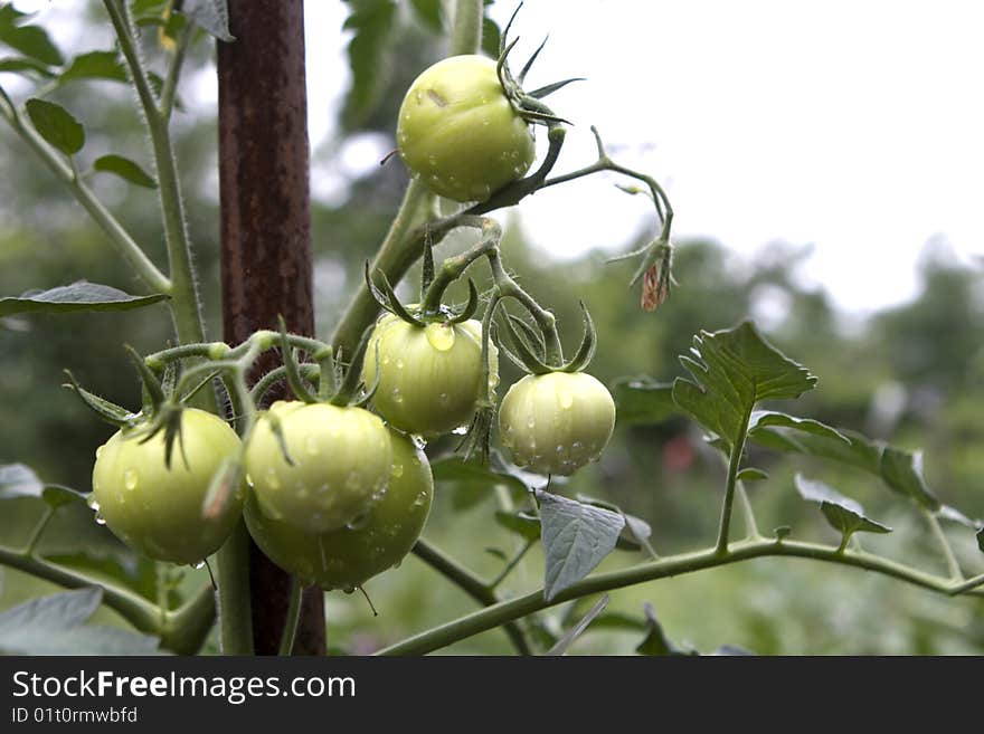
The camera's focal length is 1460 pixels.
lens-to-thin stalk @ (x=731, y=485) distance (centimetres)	50.6
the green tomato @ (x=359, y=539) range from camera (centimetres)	45.0
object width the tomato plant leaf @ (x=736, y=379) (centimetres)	4.3
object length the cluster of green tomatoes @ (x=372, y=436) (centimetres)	16.6
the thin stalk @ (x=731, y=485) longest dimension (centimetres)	5.1
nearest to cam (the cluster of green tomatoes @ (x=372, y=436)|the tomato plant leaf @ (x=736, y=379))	cluster of green tomatoes
